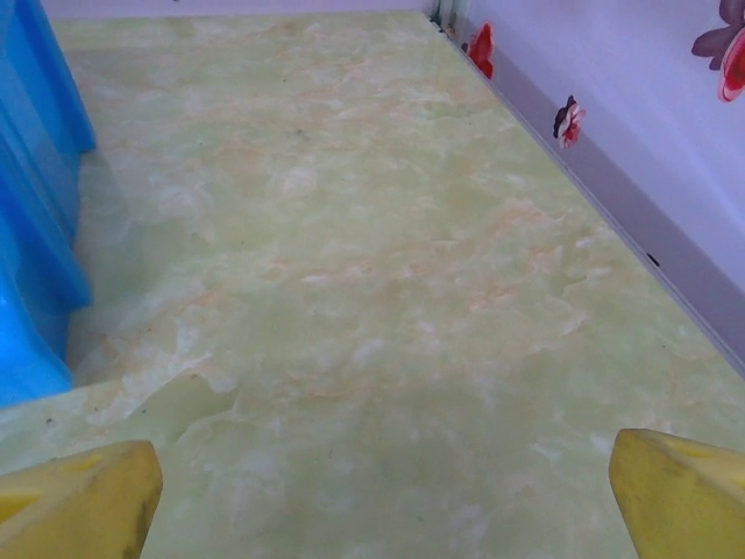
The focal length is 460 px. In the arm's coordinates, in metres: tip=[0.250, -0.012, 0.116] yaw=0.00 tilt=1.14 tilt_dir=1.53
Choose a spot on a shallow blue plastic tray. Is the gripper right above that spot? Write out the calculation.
Shallow blue plastic tray: at (44, 125)
Where the gripper would land: (360, 553)
Error right in the picture ~ -0.178 m
Error up in the picture ~ 0.193 m
Picture right, in the arm's axes = (cos(yaw), sin(yaw)) = (cos(0.00), sin(0.00)) = (1.000, 0.000)
Picture up, in the arm's axes = (-sin(yaw), cos(yaw)) = (0.000, 1.000)
Move = error right * picture right + error up * picture up = -0.178 * (1.000, 0.000) + 0.193 * (0.000, 1.000) = (-0.178, 0.193) m
New position = tip + move = (0.250, -0.012) + (-0.178, 0.193) = (0.072, 0.181) m
Length of the move = sqrt((-0.178)**2 + 0.193**2) = 0.263 m
Lined up (within 0.02 m)? 0.263 >= 0.02, so no
